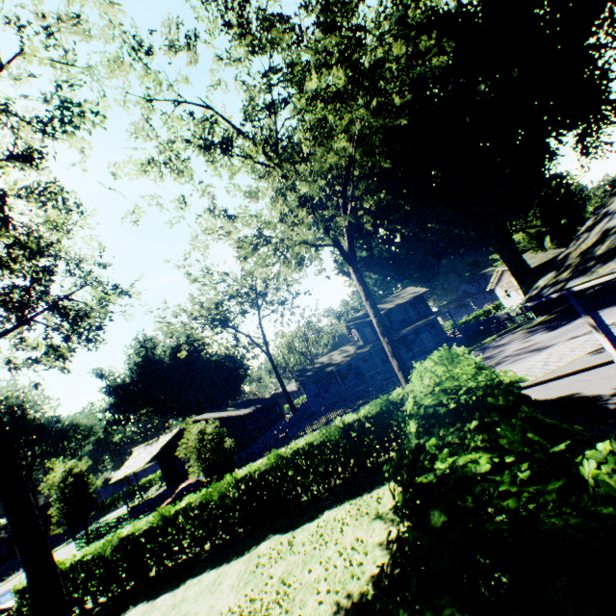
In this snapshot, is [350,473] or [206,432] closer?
[350,473]

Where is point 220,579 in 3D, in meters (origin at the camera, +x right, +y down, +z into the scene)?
(-2.77, 8.65, 9.80)

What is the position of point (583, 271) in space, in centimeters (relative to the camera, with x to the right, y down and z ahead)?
(500, -65, 558)

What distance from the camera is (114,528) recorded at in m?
29.8

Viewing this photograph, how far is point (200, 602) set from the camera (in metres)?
9.09

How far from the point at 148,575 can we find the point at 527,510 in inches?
634

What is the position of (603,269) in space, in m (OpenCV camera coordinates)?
(4.82, -0.63, 5.02)

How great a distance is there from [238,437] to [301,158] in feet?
98.7

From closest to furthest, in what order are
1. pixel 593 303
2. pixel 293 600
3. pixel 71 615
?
pixel 293 600, pixel 71 615, pixel 593 303

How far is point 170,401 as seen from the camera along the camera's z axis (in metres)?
51.6

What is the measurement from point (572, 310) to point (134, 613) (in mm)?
31800

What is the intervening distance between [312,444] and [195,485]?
17610 mm

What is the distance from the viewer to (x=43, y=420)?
72.4 metres

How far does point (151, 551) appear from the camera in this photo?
41.3 ft

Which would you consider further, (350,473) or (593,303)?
(593,303)

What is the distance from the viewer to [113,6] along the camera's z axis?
993 cm

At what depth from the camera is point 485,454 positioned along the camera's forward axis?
2.90 m

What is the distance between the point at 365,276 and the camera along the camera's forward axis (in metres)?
30.8

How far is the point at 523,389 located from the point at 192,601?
555 inches

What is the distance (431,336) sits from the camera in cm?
4066

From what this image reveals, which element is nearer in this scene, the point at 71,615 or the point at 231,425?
the point at 71,615

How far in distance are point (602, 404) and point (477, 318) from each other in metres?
55.9

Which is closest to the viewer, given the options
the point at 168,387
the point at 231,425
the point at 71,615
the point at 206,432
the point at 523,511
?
the point at 523,511
